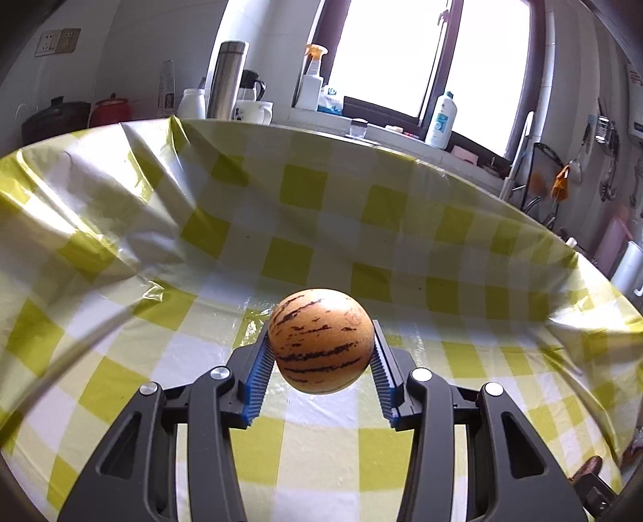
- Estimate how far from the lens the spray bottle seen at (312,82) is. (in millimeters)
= 692
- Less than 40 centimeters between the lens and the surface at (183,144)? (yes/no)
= yes
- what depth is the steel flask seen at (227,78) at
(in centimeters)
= 37
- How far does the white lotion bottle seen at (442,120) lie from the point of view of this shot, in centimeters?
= 73
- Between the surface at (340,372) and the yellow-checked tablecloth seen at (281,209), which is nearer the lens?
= surface at (340,372)
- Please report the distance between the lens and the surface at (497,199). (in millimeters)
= 297
